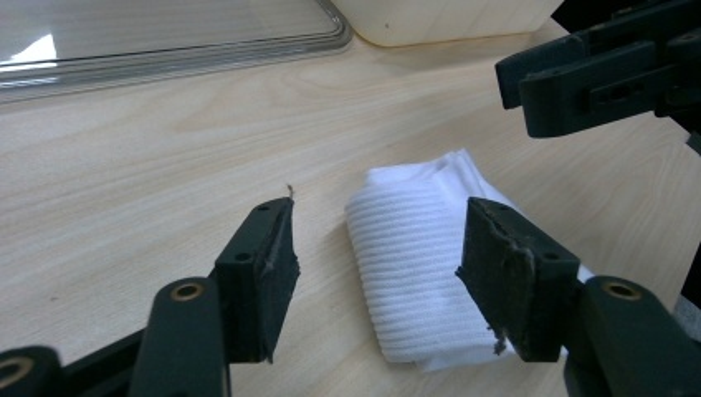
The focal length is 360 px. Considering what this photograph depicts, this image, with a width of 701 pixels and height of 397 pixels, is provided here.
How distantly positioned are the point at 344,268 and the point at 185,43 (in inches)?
6.37

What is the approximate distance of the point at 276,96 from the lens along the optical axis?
8.49 inches

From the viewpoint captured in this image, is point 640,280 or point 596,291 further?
point 640,280

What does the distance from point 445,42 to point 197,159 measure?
0.858ft

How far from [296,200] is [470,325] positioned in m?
0.097

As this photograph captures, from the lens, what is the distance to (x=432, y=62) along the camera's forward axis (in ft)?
0.998

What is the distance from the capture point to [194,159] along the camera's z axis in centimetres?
17.2

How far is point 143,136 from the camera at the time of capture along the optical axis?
16.8 centimetres

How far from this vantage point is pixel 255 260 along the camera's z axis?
70mm

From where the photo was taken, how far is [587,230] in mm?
254

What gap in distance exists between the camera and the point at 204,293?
65mm

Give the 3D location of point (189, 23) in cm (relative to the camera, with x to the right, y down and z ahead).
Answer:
(-10.0, -10.8, 22.1)

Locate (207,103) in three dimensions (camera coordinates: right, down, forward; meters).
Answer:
(-0.077, -0.052, 0.194)

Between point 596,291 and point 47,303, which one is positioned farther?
point 47,303

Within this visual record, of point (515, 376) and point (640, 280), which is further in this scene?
point (640, 280)

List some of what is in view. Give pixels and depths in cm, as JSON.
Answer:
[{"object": "cloth", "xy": [414, 265], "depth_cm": 15.5}]

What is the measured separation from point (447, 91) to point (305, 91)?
12.4 centimetres

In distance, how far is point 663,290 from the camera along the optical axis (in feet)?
0.806
